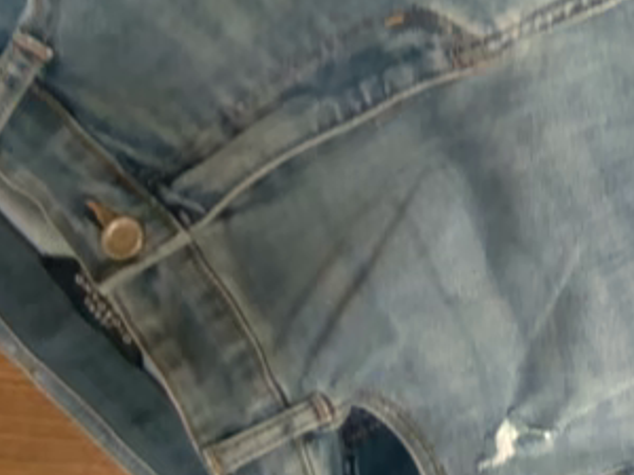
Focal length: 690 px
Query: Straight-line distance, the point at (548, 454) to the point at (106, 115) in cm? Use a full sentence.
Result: The Euclidean distance from the point at (548, 454) to the point at (106, 115) measures 24.0cm.
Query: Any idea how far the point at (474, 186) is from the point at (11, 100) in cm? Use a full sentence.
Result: The segment joining the point at (474, 186) and the point at (11, 100) has a length of 17.9cm.
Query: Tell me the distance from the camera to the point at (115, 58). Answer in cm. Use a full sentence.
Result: Seen from the camera, the point at (115, 58) lies at a depth of 28.0cm.
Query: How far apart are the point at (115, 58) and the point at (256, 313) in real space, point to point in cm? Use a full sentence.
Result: The estimated distance from the point at (256, 313) to the point at (115, 58) is 11.2cm.
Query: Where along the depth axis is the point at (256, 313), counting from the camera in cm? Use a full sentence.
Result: The point at (256, 313) has a depth from the camera of 29.8cm.
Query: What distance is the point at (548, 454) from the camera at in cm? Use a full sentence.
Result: In camera coordinates, the point at (548, 454) has a depth of 30.7cm.
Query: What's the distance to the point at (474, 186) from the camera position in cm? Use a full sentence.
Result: The point at (474, 186) sits 27.8cm from the camera.
